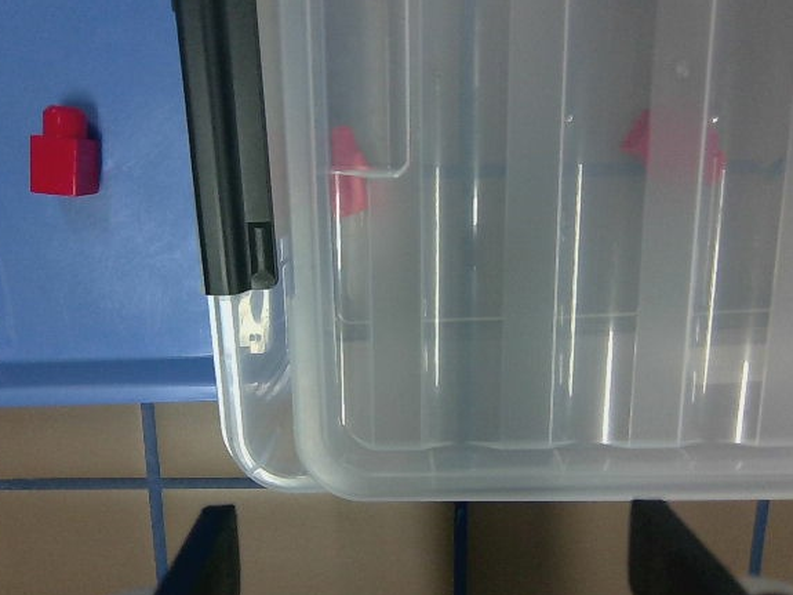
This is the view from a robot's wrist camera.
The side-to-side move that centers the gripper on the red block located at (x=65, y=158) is 22.1 cm to the left.
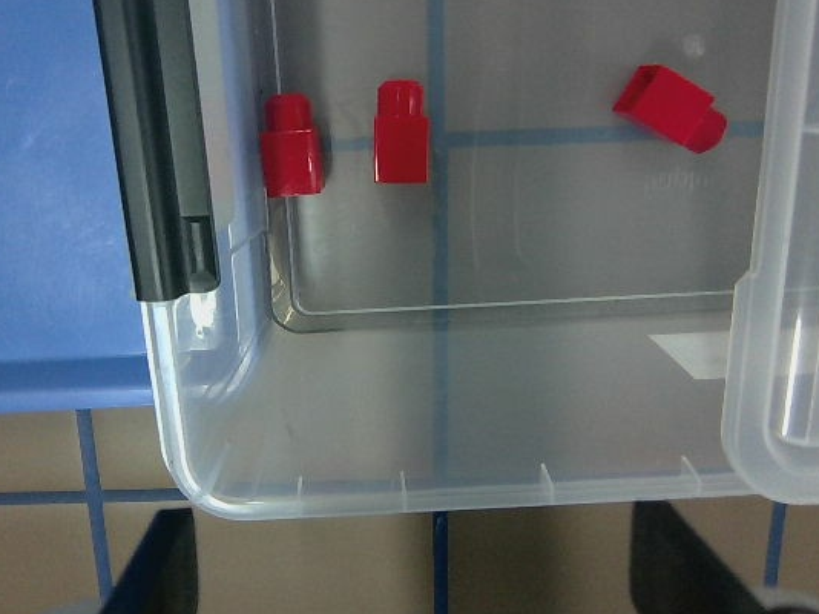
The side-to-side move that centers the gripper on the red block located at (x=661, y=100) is 15.7 cm to the right.
